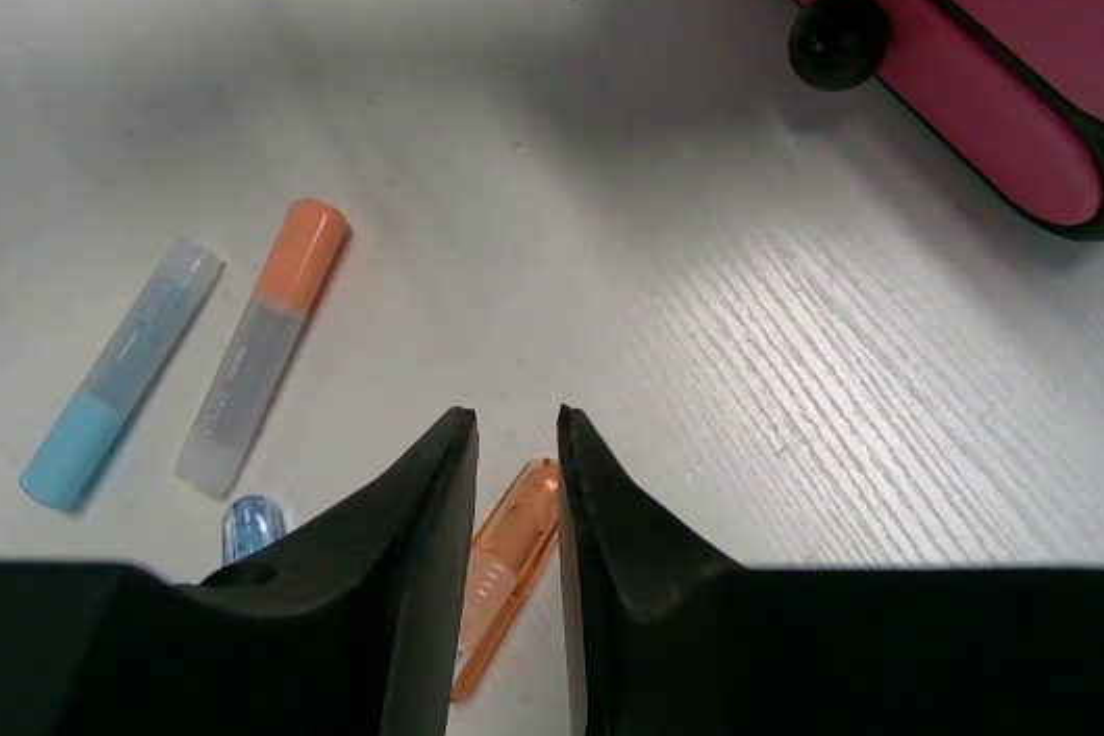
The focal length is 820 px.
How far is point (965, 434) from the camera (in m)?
0.252
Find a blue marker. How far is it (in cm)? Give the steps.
Position in the image: (57, 480)
Edges: (42, 504), (200, 247)
Size in the image = √((200 − 42)² + (504 − 247)²) = 302 px
Real size ≈ 11.8 cm
Distance = focal length × real size / size in the image = 820 × 11.8 / 302 = 32.0 cm
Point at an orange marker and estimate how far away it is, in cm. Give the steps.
Position in the image: (311, 236)
Edges: (198, 486), (326, 205)
Size in the image = √((326 − 198)² + (486 − 205)²) = 309 px
Real size ≈ 11.8 cm
Distance = focal length × real size / size in the image = 820 × 11.8 / 309 = 31.3 cm
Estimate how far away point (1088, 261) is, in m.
0.255
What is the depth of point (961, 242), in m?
0.266
